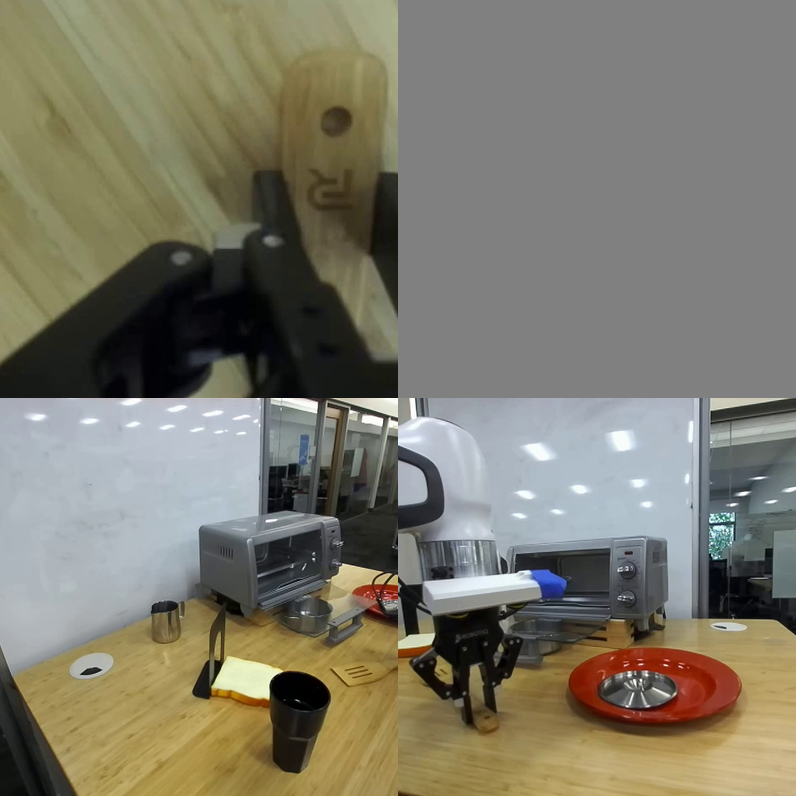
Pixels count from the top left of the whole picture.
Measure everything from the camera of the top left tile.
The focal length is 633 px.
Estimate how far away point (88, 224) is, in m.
0.182
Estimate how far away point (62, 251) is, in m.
0.185
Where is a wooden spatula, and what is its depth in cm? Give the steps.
Location: (334, 83)
Endpoints: (285, 177), (375, 185)
Span in pixels = √((375 - 285)² + (185 - 177)²) = 90 px
Actual span ≈ 2.3 cm
Distance from the camera = focal length · actual span / span in pixels = 633 · 2.3 / 90 = 16.2 cm
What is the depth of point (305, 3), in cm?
16.3
